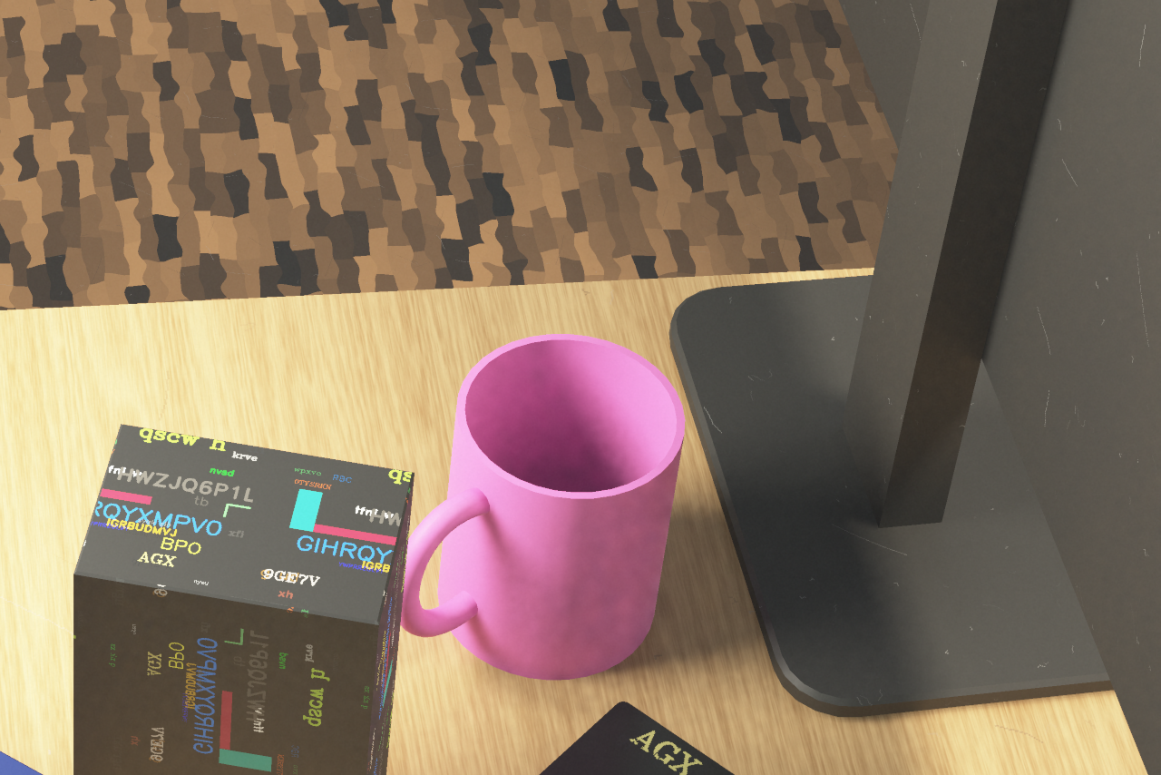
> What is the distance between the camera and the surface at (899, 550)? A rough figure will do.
About 1.4 meters.
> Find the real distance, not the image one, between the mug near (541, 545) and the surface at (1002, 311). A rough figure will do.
About 0.2 meters apart.
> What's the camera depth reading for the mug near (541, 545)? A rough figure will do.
Its depth is about 1.3 meters.
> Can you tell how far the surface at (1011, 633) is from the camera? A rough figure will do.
Roughly 1.4 meters.
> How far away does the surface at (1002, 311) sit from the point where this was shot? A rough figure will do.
Roughly 1.3 meters.
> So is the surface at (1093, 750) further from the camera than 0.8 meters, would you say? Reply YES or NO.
YES
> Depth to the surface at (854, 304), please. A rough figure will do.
That's 1.5 meters.
